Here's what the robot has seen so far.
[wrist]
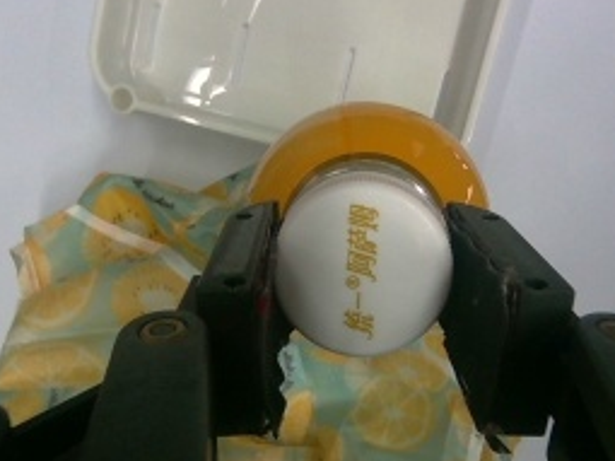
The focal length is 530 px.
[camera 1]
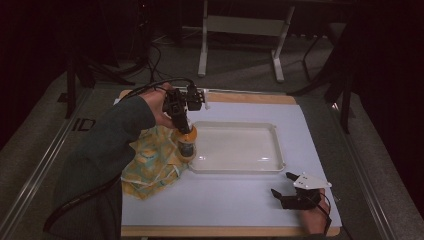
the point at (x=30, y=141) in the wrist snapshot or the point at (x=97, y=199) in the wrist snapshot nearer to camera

the point at (x=97, y=199) in the wrist snapshot

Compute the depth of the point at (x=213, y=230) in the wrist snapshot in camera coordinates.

24.9 cm

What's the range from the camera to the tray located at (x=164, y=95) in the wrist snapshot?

31.3 cm

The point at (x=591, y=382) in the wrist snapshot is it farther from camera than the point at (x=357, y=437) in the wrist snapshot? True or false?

false

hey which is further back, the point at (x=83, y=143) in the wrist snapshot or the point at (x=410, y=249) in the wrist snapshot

the point at (x=83, y=143) in the wrist snapshot

